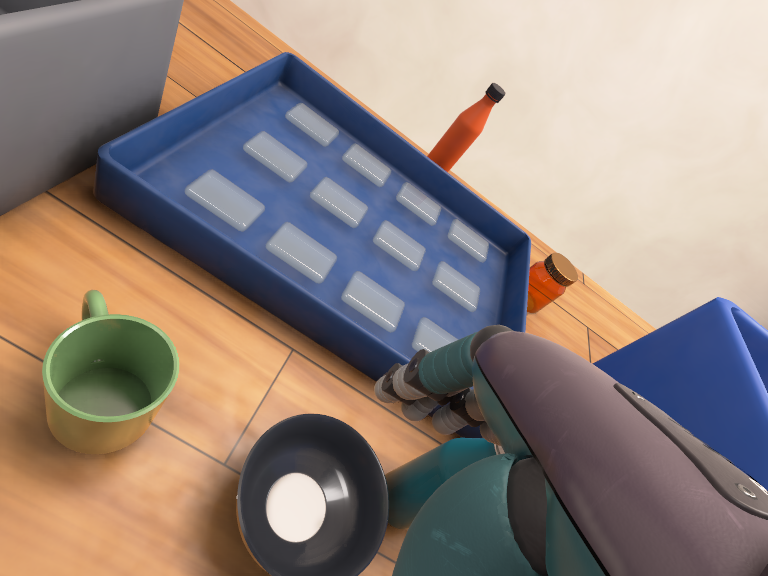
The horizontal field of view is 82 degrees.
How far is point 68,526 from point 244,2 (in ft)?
8.51

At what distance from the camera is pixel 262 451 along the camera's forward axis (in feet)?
1.16

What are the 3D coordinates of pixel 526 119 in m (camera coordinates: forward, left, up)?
(2.229, -0.716, 0.846)

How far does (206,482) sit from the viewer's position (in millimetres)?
348

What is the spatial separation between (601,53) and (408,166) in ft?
5.74

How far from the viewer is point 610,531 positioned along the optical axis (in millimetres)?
70

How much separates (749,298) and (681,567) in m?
3.15

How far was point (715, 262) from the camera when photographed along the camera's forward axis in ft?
7.91

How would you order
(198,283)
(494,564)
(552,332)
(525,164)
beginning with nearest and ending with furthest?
(494,564), (198,283), (552,332), (525,164)

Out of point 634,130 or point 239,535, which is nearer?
point 239,535

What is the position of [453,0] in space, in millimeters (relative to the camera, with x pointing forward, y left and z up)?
(2003, -314, 1297)

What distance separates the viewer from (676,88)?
1973mm

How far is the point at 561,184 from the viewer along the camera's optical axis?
238.3 centimetres

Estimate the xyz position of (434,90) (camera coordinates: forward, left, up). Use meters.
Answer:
(2.267, -0.258, 1.009)

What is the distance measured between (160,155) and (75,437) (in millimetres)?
326

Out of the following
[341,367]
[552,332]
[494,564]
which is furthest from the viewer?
[552,332]

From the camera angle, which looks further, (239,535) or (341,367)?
(341,367)

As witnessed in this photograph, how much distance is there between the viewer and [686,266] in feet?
8.11

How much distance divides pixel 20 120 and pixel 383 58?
2.19m

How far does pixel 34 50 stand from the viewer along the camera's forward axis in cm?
30.3

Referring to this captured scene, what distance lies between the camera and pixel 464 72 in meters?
2.17

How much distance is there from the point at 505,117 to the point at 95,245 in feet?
7.23
